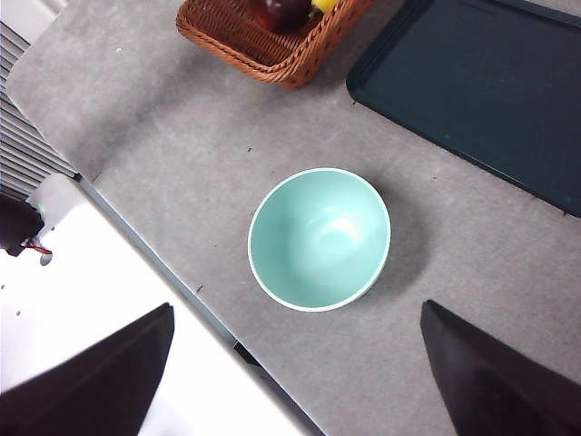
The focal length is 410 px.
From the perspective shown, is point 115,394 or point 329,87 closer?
point 115,394

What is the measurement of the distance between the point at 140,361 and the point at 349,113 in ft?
1.18

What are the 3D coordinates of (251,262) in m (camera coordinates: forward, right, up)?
(0.324, -0.036, -0.036)

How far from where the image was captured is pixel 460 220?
0.34 m

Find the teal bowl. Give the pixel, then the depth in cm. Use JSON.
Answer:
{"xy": [319, 237], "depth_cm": 37.7}

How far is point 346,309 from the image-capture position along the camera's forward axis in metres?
0.35

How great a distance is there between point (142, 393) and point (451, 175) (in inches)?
12.66

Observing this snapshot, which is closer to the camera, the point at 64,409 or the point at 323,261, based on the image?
the point at 64,409

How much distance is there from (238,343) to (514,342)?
23.1 centimetres

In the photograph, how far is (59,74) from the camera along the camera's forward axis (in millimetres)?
611

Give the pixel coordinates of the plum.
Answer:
(282, 10)

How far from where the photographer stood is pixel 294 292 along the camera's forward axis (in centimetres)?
33.5

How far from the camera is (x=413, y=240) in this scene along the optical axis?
35.4cm

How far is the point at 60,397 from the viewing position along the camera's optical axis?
74mm

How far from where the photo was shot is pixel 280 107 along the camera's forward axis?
1.481ft

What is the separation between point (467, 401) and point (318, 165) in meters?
0.33

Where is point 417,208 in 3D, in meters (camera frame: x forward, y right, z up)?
(0.362, 0.106, 0.008)

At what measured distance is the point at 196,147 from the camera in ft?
1.55

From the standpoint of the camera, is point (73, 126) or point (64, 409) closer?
point (64, 409)
